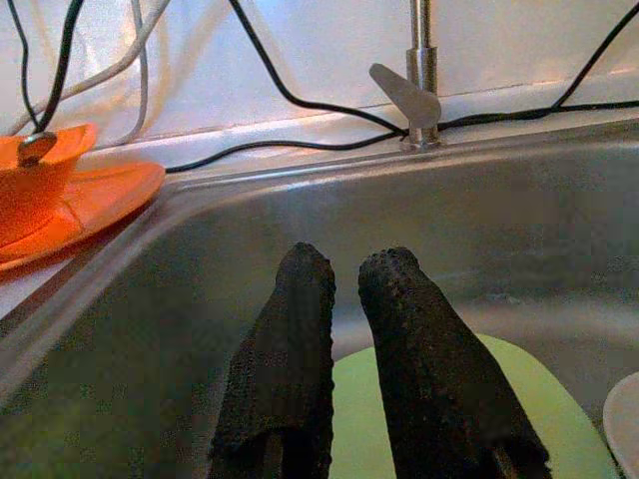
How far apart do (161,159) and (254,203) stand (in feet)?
0.49

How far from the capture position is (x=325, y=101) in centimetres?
42.8

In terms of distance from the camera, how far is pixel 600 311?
36.5 centimetres

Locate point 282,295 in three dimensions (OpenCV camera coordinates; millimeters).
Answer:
(-7, 12, 80)

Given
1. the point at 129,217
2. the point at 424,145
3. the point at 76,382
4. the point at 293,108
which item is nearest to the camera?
the point at 76,382

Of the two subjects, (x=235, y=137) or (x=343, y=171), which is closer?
(x=343, y=171)

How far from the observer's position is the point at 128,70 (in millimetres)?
395

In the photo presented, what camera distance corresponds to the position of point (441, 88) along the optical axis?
427mm

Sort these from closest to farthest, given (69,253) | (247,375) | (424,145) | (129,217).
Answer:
(247,375), (69,253), (129,217), (424,145)

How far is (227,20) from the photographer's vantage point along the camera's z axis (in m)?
0.39

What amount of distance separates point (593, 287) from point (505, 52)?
251 mm

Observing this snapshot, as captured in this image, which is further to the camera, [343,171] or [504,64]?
[504,64]

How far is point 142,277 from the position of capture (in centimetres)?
27.0

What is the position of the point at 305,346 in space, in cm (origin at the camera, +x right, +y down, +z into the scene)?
(-0.2, 1.8, 6.5)

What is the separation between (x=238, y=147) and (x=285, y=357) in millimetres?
393

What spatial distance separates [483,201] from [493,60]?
164 millimetres

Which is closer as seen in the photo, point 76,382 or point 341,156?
point 76,382

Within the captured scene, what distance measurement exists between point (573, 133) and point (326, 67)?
0.24m

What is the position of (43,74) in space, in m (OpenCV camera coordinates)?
(-0.279, -0.163, 0.406)

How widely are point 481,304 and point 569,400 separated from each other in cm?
11.4

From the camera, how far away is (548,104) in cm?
41.5

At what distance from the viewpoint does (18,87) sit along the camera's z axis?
412mm

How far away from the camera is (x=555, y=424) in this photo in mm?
282
